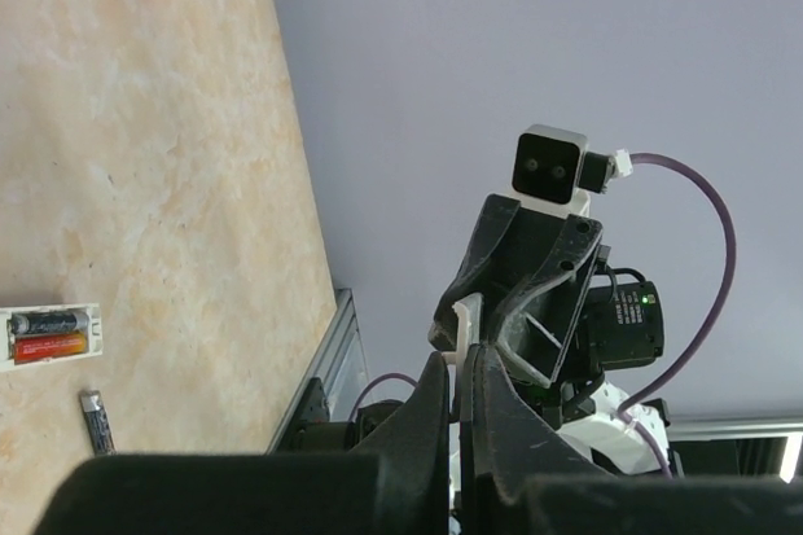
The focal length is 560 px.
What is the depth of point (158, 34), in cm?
41.8
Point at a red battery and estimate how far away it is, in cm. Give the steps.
Location: (39, 346)
Edge pixels: (14, 350), (87, 342)
Apparent size = √((87 - 14)² + (350 - 342)²) = 73 px
Actual size ≈ 3.8 cm
Distance from the camera = focal length × actual size / apparent size = 560 × 3.8 / 73 = 29.2 cm
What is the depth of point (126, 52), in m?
0.38
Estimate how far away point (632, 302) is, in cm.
39.6
